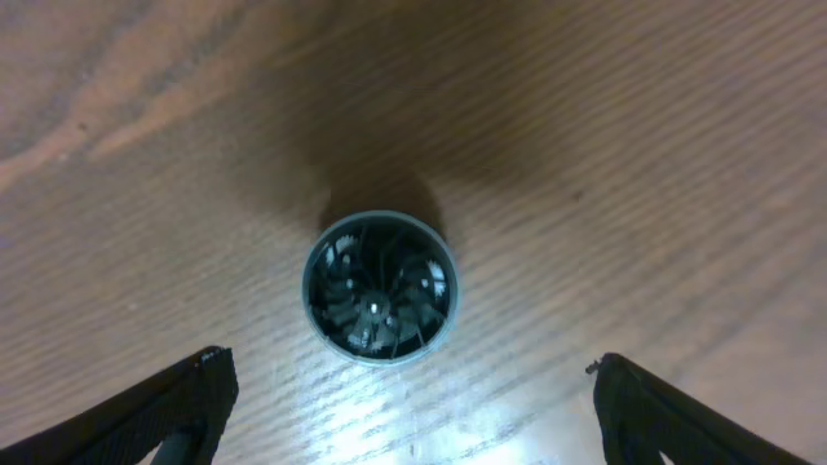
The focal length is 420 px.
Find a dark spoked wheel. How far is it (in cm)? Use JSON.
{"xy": [380, 286], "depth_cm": 13.3}
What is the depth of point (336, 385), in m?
0.164
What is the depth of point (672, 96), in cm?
14.9
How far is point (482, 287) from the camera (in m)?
0.158
